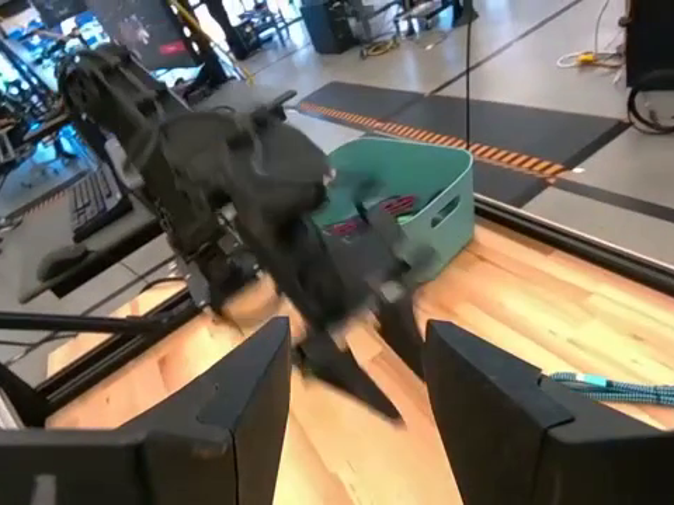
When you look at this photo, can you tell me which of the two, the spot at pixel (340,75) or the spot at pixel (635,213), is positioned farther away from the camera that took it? spot at pixel (340,75)
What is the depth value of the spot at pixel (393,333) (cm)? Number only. 35.7
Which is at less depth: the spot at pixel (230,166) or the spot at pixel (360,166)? spot at pixel (230,166)
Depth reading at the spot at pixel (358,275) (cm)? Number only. 31.1
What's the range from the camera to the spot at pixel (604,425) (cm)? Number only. 6.1
